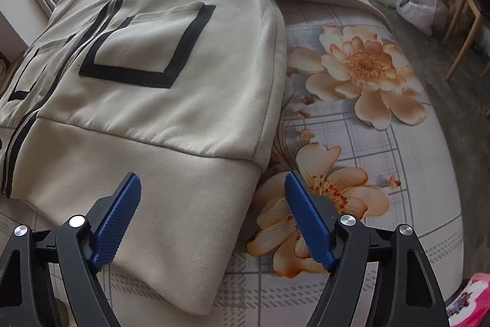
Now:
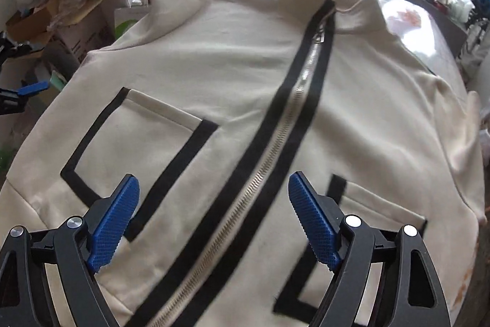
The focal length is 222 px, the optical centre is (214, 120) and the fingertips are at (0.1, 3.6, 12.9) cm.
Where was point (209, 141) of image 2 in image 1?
[69, 41]
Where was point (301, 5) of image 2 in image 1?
out of view
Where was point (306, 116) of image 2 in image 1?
[117, 6]
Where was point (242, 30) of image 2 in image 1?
out of view
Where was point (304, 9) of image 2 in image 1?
out of view
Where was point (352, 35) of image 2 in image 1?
out of view
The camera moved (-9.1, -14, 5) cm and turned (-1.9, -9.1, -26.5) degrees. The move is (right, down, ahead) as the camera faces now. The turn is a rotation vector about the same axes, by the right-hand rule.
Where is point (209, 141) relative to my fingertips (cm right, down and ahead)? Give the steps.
In image 1: (69, 41)
Lens distortion: too large to triangulate
Depth ≈ 18.3 cm
Right of the camera = (x − centre x) × depth / focal length = (209 − 214) × 18.3 / 222 = -0.4 cm
Down from the camera = (y − centre y) × depth / focal length = (141 − 120) × 18.3 / 222 = 1.7 cm
Offset = (right, down, depth) − fingertips = (-0.4, 1.7, 18.3) − (0.1, 3.6, 12.9) = (-0.5, -1.9, 5.4) cm
Would closing now pinch that exact spot? no
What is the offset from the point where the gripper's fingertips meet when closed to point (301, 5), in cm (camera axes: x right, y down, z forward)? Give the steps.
In image 1: out of view, so can't triangulate
Depth ≈ 25.8 cm
Right of the camera ≈ 11.8 cm
Down from the camera ≈ -15.6 cm
Offset = (right, down, depth) − fingertips = (11.8, -15.6, 25.8) − (0.1, 3.6, 12.9) = (11.7, -19.2, 12.9) cm
Would closing now pinch that exact spot? no
